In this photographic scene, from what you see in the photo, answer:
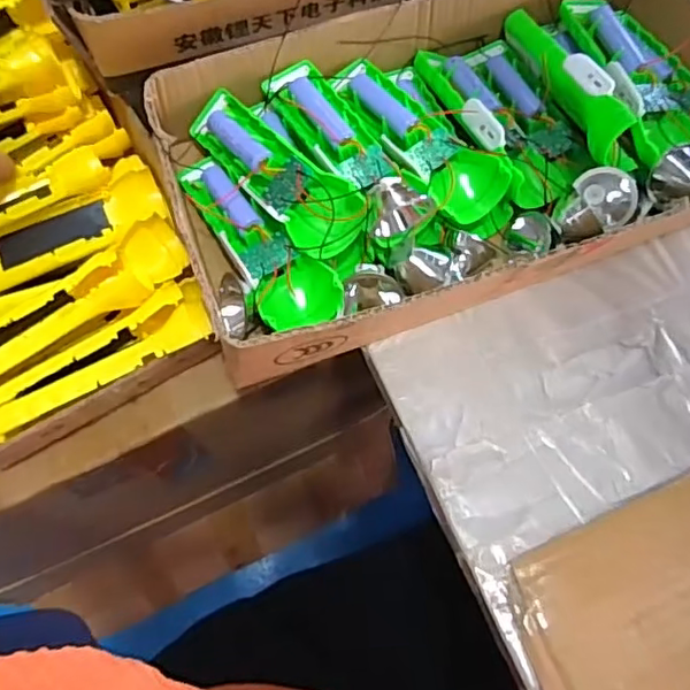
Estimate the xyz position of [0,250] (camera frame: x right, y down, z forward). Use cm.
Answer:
(-28.3, -8.1, 52.0)

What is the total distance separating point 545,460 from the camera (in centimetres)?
42.2

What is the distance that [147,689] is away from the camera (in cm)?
23.3

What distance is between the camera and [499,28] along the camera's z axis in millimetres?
518

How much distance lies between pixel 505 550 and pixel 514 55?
0.38 metres

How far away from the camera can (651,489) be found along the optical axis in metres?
0.42

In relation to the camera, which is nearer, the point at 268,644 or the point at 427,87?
the point at 427,87

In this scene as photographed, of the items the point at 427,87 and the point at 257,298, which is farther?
the point at 427,87

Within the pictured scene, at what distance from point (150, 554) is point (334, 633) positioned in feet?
1.73

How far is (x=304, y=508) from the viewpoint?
3.583ft

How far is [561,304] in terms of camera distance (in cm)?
46.2

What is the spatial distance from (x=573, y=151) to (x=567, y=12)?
0.12 m

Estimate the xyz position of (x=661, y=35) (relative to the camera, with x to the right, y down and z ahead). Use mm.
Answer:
(253, -250, 499)

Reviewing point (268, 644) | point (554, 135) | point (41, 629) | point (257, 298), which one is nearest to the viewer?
point (41, 629)

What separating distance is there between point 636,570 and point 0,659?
0.33m

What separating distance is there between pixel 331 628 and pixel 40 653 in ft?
1.32

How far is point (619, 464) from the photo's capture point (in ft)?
1.39

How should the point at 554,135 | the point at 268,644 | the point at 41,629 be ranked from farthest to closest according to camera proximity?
the point at 268,644
the point at 554,135
the point at 41,629

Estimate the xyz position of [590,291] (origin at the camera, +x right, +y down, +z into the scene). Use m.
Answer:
(0.174, -0.042, 0.467)

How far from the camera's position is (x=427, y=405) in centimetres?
42.9

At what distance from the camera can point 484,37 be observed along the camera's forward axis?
20.60 inches

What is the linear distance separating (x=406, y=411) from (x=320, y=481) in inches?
26.59

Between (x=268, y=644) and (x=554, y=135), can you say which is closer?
(x=554, y=135)
